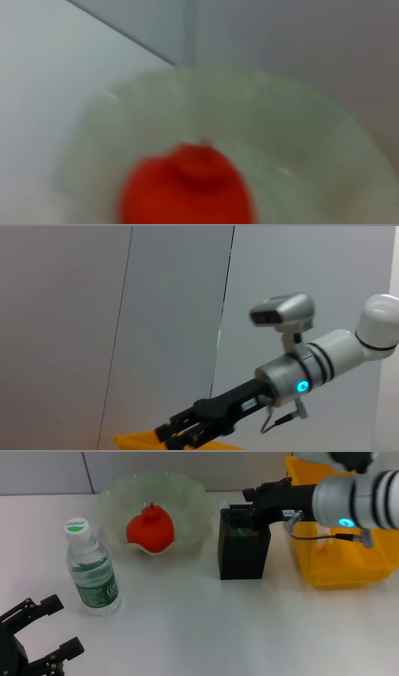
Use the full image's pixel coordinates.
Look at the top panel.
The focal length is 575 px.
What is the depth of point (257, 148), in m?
0.459
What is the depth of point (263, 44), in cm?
47.3
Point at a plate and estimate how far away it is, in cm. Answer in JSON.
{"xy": [324, 151], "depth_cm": 42.3}
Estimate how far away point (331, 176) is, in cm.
41.2
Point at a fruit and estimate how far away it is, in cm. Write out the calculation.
Pixel: (188, 202)
Endpoints: (120, 199), (251, 199)
Apparent span = 251 - 120 = 131 px
Actual span ≈ 8.4 cm
Depth = focal length · actual span / apparent span = 575 · 8.4 / 131 = 36.9 cm
